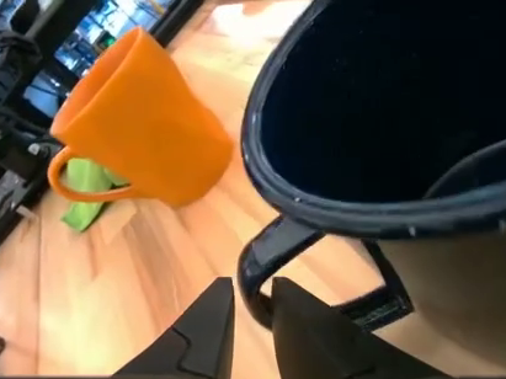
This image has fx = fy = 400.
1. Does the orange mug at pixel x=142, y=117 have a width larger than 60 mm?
Yes
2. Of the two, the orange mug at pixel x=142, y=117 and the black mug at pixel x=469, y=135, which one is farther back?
orange mug
